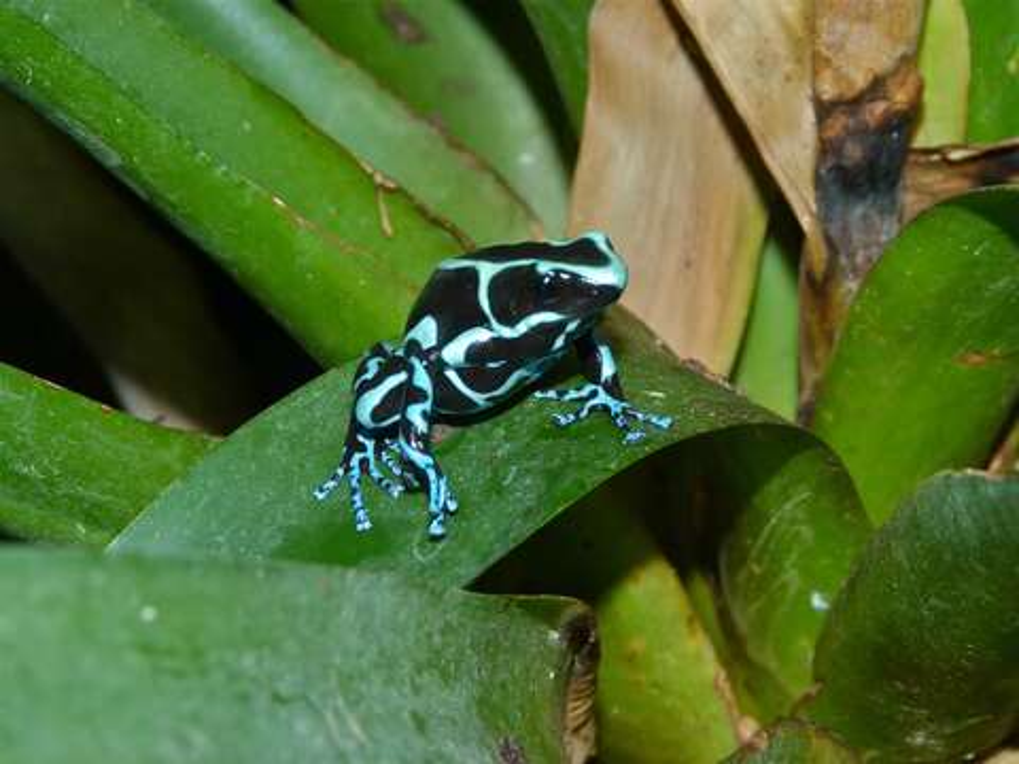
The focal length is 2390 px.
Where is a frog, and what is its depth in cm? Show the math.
Pixel: (485, 363)
Opposite edges: (315, 491), (620, 257)
Span in pixels = √((620 - 315)² + (491 - 257)²) = 384 px
Actual span ≈ 3.3 cm
Distance = focal length × actual span / span in pixels = 2390 × 3.3 / 384 = 20.5 cm
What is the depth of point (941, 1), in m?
0.213
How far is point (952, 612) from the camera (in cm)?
18.2
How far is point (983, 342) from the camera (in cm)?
20.2
